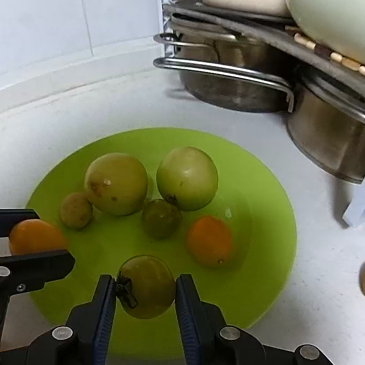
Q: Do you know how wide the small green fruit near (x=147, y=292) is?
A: Roughly 25mm.
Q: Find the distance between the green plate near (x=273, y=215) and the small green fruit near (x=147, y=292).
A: Roughly 136mm.
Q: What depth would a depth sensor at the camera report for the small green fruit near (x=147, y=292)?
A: Roughly 109mm.
